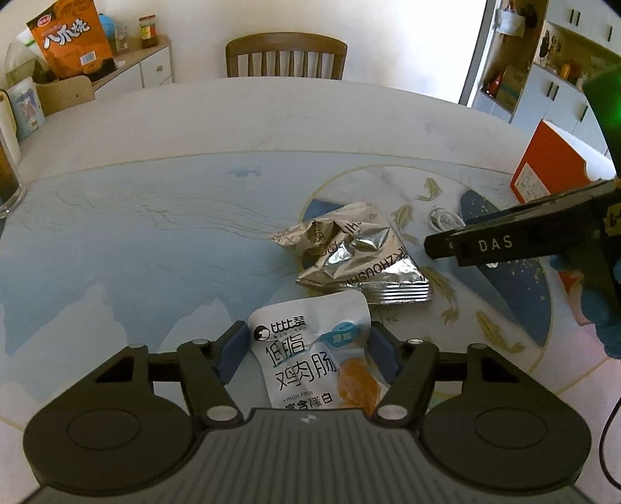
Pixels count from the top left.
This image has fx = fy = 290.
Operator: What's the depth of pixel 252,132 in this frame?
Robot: approx. 32.4 centimetres
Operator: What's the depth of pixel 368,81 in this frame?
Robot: approx. 104.4 centimetres
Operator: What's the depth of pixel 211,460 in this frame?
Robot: approx. 4.3 centimetres
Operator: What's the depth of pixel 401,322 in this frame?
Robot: approx. 17.9 centimetres
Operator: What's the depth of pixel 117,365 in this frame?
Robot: approx. 7.6 centimetres
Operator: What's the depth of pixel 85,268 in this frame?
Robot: approx. 18.2 centimetres
